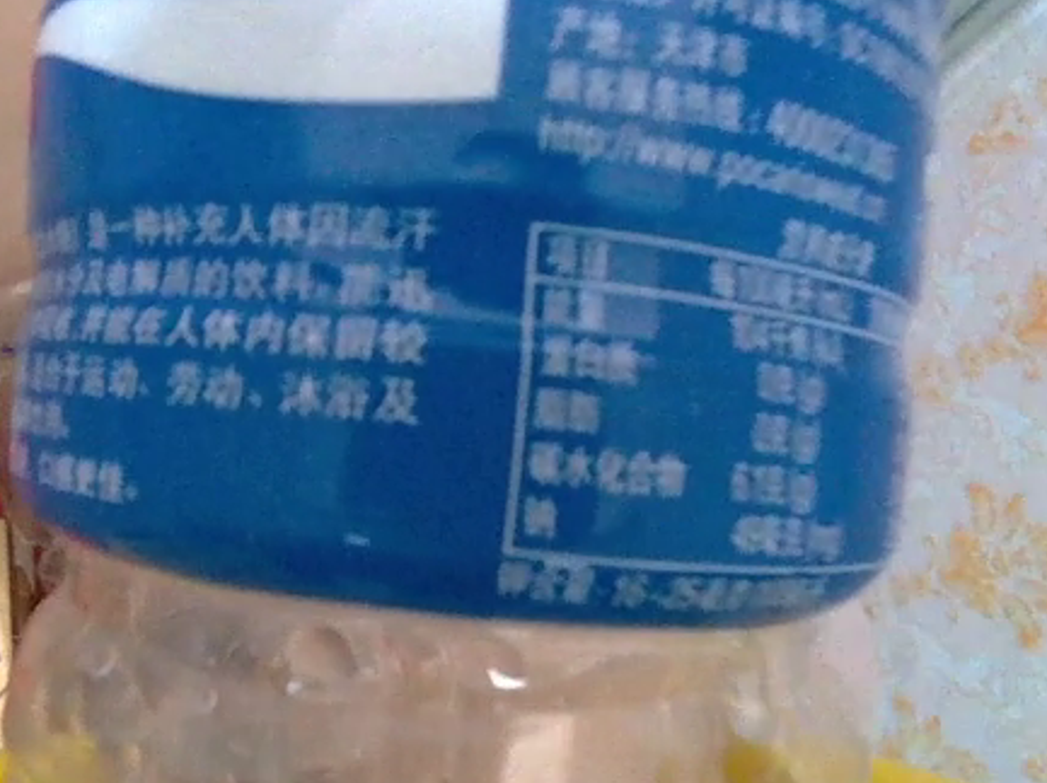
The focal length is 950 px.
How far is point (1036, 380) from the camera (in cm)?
31.8
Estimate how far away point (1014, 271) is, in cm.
32.5
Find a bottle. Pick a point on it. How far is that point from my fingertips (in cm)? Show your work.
Where the fingertips would meet: pixel (402, 772), depth ~ 9.3 cm
Bottle: pixel (477, 201), depth ~ 5.7 cm
Ahead = object depth - fingertip depth = 5.7 - 9.3 = -3.6 cm
Right of the fingertips ~ 0.4 cm
Down from the fingertips ~ -4.8 cm
Distance = sqrt(ahead**2 + right**2 + down**2) = sqrt((-3.6)**2 + 0.4**2 + (-4.8)**2) = 6.0 cm
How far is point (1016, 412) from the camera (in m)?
0.33
